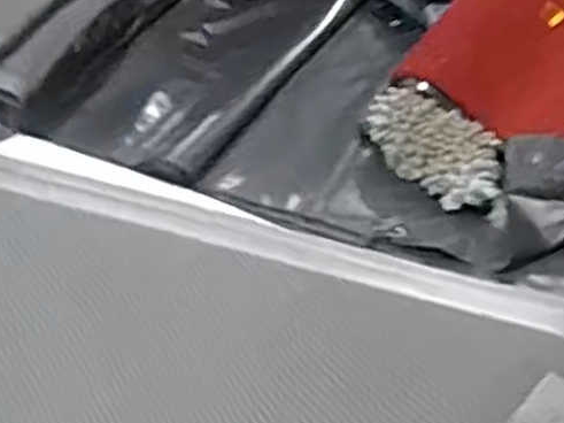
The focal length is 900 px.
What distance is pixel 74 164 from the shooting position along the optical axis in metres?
1.068

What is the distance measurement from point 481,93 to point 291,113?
0.234 m

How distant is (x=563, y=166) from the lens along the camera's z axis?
95.6 cm

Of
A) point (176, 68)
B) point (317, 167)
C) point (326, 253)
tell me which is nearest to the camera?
point (326, 253)

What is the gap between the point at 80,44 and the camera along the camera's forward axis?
1.188 m

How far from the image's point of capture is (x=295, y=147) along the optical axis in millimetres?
1083

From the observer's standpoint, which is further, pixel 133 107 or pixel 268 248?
pixel 133 107

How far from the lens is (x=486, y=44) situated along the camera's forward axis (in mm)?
1152

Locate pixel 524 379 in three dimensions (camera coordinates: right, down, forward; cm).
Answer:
(19.9, 13.7, 77.5)

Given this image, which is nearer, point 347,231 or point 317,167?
point 347,231

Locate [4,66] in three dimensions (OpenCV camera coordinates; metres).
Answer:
(-0.351, -0.183, 1.102)

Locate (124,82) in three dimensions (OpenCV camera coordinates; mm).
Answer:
(-216, -177, 1212)

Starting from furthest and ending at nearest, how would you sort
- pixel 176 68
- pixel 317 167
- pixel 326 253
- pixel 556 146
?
pixel 176 68
pixel 317 167
pixel 556 146
pixel 326 253

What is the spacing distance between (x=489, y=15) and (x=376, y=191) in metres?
0.322

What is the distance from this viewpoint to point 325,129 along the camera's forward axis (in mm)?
1090

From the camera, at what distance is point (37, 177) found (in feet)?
3.315

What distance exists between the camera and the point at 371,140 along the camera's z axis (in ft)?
3.441

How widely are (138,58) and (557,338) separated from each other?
0.720 metres

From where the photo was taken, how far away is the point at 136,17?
1.258 metres

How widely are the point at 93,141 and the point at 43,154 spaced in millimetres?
69

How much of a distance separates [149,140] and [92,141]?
0.077 m

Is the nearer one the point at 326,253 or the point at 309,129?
the point at 326,253

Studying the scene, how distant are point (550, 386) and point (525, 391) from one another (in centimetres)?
2.3
